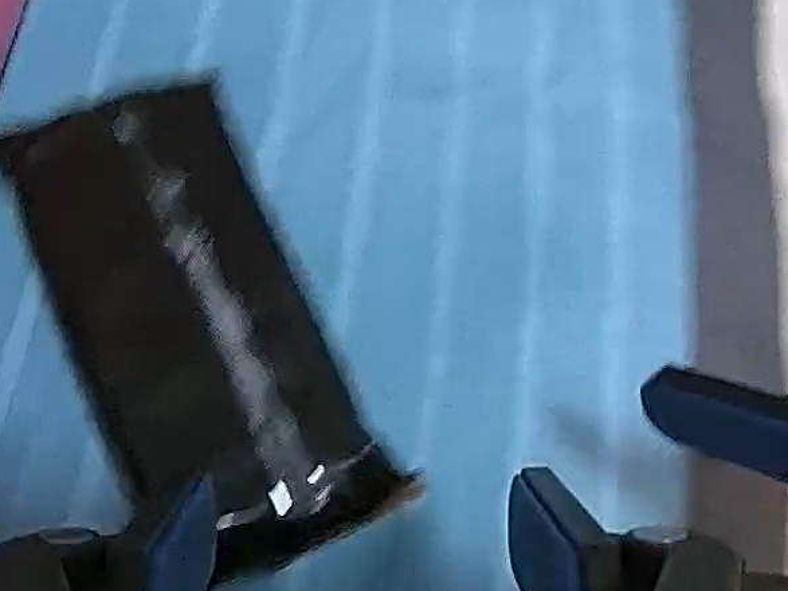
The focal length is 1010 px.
The black snack bar seen at <202, 356> measures 0.050 m across.
The distance between the lens and the black snack bar seen at <202, 356> is 0.201 m.
